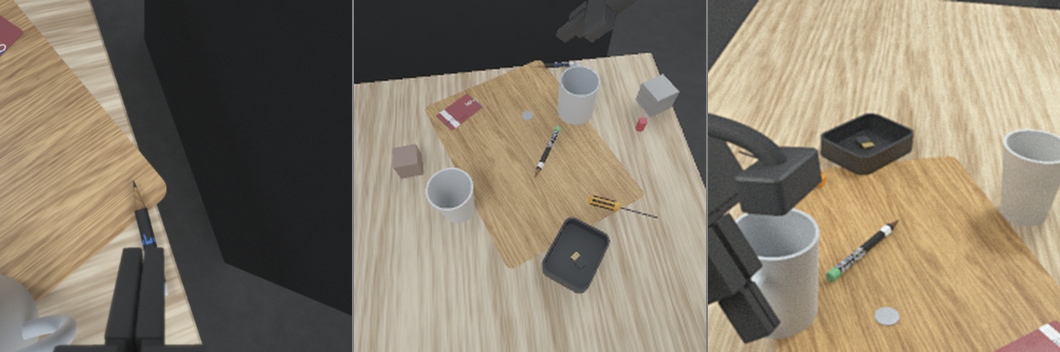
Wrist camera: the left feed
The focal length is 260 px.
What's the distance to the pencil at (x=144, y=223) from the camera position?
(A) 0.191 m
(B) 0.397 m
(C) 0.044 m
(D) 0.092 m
A

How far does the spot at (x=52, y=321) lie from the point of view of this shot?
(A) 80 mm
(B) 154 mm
B

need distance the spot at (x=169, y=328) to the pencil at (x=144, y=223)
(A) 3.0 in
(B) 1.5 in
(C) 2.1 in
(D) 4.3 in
A

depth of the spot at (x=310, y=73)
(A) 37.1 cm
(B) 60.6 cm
A

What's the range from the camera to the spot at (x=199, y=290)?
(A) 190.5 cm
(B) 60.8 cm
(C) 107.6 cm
C

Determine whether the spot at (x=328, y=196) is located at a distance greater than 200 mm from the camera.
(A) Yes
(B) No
A

